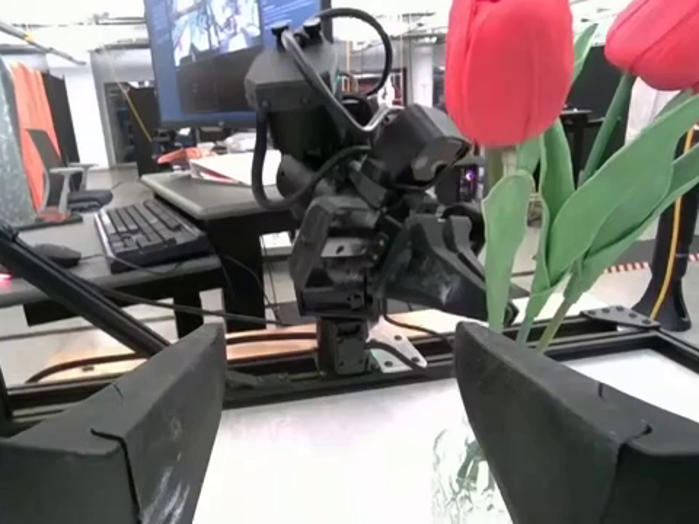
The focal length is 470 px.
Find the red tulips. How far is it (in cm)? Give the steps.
Position in the image: (511, 64)
Opposite edges: (447, 73), (573, 73)
Size in pixels = 573 - 447 = 126 px
True size ~ 3.1 cm
Depth = focal length * true size / size in pixels = 470 * 3.1 / 126 = 11.6 cm
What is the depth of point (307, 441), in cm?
43.6
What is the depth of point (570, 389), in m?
0.072
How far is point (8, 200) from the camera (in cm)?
359.9
